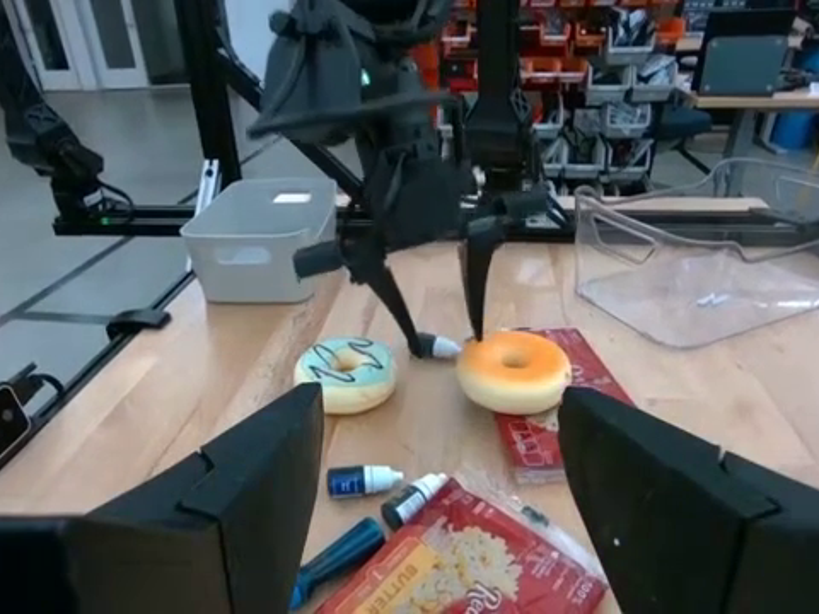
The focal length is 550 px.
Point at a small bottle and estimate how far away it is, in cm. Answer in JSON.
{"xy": [360, 480], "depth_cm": 35.5}
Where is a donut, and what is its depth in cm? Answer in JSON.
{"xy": [345, 364], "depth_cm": 44.1}
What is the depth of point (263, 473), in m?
0.071
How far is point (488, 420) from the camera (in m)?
0.415
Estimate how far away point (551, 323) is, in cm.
52.9
